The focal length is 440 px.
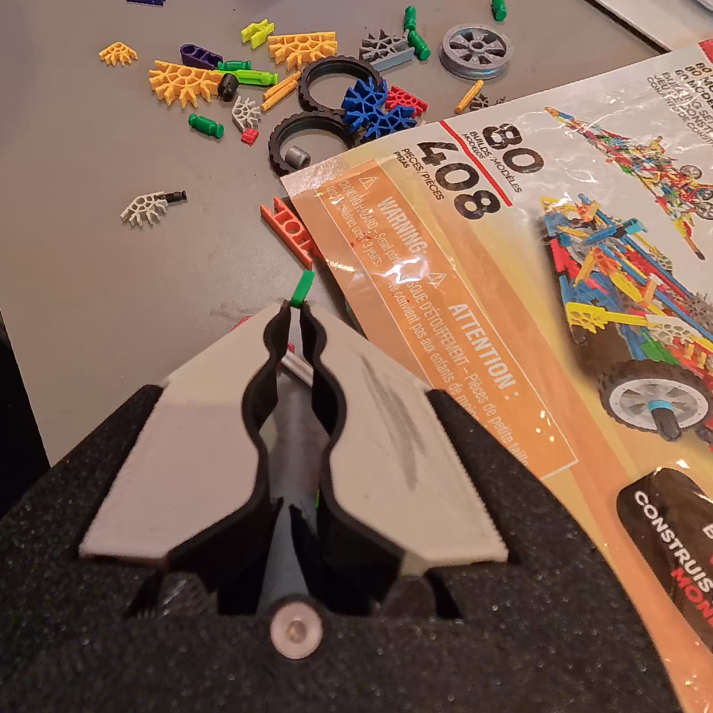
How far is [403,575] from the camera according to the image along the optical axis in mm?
67

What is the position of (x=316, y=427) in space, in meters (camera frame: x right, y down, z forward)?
(-0.017, 0.026, 0.164)

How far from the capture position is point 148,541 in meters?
0.061

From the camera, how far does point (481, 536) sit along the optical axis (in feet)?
0.229

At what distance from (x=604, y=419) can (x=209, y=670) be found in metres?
0.157

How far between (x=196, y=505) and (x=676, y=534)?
0.512 ft

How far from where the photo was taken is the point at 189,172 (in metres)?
0.200

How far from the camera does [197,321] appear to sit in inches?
6.80

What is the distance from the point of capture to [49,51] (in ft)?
0.717

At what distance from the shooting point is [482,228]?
7.51 inches

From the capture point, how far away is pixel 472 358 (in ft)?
0.536

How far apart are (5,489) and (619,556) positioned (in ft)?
0.805

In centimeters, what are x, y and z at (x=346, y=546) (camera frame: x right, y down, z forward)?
(-0.3, 3.1, 7.3)

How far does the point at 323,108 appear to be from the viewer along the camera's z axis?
216 millimetres

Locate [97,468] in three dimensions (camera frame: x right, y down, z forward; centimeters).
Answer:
(-4.6, 1.9, 7.1)

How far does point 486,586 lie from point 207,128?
223 mm
